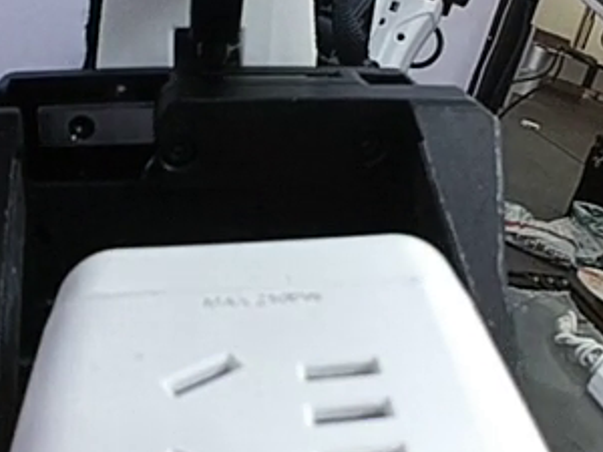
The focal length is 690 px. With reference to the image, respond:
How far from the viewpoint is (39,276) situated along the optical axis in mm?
145

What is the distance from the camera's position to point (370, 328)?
8.0 cm

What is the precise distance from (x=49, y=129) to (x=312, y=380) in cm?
9.9

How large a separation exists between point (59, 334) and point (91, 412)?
0.054 feet

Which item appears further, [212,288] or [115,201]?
[115,201]

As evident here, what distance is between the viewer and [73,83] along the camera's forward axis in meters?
0.147

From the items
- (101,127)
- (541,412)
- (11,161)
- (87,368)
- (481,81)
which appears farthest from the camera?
(481,81)

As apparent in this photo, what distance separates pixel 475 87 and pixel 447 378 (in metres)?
0.700

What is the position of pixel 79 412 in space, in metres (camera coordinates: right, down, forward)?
(-0.023, 0.019, 0.067)

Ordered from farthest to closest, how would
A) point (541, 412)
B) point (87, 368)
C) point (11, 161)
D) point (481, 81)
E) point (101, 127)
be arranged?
point (481, 81)
point (541, 412)
point (101, 127)
point (11, 161)
point (87, 368)

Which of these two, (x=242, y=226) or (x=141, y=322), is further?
(x=242, y=226)

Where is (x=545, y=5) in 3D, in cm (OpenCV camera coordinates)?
(29.8, -26.5, 77.2)

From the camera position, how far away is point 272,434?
0.065 meters

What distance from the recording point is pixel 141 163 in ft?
0.492

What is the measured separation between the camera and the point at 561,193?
392.9cm

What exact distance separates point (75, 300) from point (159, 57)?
11.8 centimetres

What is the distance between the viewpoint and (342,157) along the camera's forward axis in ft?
0.479

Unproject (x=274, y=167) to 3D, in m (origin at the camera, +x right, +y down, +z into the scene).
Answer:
(-0.006, -0.012, 0.145)

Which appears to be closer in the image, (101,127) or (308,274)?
(308,274)

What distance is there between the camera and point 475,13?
0.697 metres

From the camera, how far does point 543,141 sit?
4.797 metres

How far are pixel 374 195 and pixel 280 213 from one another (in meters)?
0.021
